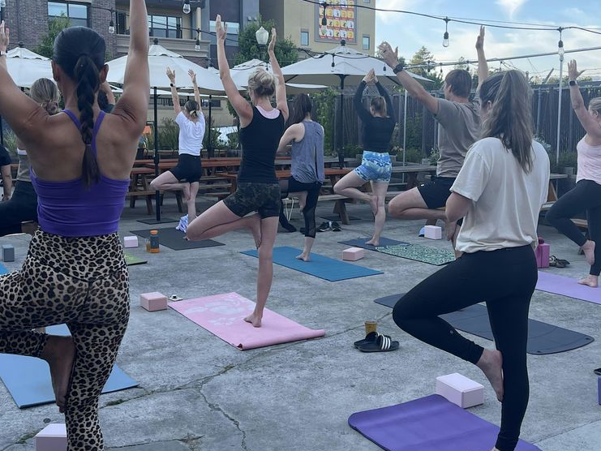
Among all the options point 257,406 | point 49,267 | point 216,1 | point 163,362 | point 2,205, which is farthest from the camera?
point 216,1

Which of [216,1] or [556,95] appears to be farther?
[216,1]

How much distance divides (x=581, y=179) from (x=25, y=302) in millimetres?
6043

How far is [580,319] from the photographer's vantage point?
5.95m

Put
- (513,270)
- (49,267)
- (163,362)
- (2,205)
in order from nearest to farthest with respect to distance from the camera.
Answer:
(49,267), (513,270), (163,362), (2,205)

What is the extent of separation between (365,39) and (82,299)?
46.2m

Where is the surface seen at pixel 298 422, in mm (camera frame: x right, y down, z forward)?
(-6, 1080, 3910)

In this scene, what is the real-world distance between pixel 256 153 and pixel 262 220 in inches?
20.1

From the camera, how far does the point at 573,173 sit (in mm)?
11930

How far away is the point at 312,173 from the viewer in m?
8.68

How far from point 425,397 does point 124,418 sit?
174cm

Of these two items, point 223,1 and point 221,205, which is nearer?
point 221,205

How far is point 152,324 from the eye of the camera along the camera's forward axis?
5.84m

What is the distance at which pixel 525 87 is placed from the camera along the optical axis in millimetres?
3101

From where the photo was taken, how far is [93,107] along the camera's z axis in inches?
95.2

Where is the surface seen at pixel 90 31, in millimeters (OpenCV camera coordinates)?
(-735, -682, 2484)

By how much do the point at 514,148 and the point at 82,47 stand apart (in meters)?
1.81

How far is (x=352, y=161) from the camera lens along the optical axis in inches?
632

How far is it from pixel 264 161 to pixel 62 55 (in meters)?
3.01

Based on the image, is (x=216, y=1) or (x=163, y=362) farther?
(x=216, y=1)

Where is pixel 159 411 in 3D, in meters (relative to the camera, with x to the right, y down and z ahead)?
(-0.80, 1.06, 4.08)

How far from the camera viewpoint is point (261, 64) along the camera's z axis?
46.9 feet

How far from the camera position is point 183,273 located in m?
7.82
